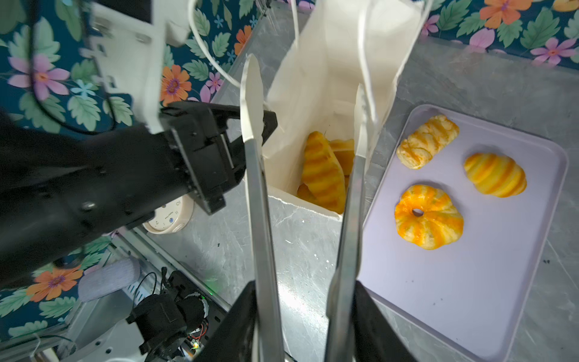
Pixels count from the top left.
**If every pixel's y were replaced by height minus y, which side would the croissant land on, left or right?**
right

**Suppose the image is cut down the middle and the two halves trade places. Would the tray @ (469, 298) then sit in the left-hand half?**
yes

**Which half of a mirrored copy of this photo contains the croissant, right or left?**
left

